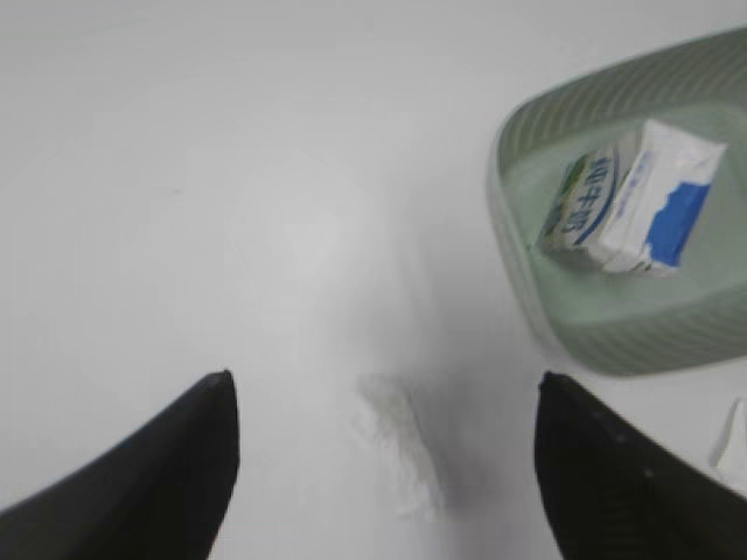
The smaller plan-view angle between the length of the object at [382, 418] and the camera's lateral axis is 68°.
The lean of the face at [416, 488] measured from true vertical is 66°.
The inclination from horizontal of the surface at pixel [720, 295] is 4°.
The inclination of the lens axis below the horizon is 88°.
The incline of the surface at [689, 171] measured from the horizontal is 9°.
